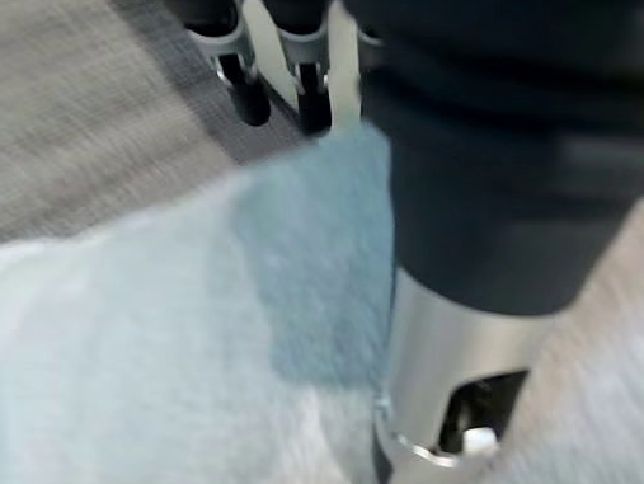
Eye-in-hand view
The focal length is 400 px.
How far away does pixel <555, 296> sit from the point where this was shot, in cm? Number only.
6.2
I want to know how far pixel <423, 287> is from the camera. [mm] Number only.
68
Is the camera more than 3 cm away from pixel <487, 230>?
yes
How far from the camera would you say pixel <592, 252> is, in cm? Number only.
5.8
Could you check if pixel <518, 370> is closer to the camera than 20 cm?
yes
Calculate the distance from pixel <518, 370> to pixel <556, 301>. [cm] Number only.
1.5
